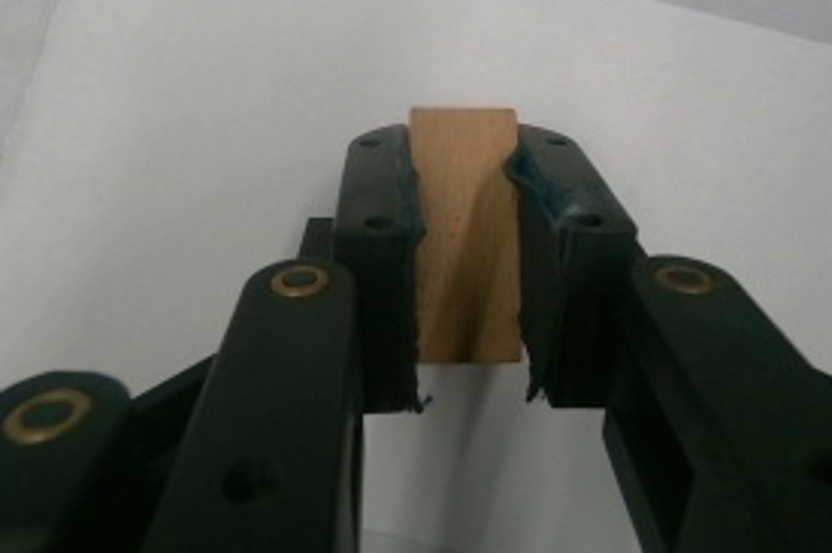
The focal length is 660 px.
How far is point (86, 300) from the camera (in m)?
0.109
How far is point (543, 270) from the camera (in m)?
0.089
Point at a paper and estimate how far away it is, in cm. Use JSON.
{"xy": [158, 92], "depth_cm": 11.4}
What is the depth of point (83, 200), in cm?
11.1
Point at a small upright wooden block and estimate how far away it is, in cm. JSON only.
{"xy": [467, 228], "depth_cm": 10.1}
